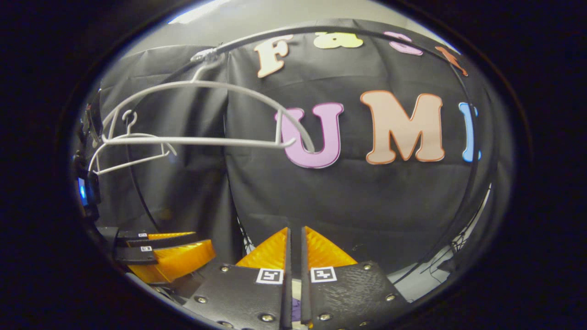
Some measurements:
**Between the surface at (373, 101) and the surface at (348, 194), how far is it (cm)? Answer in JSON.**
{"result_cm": 38.5}

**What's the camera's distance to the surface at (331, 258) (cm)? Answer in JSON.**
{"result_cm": 7.8}

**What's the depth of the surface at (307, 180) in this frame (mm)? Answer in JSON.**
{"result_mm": 560}

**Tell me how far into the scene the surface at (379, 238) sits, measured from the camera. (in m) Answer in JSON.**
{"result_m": 0.482}

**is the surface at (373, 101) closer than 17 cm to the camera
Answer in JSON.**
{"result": false}

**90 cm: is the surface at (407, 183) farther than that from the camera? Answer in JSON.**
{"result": false}

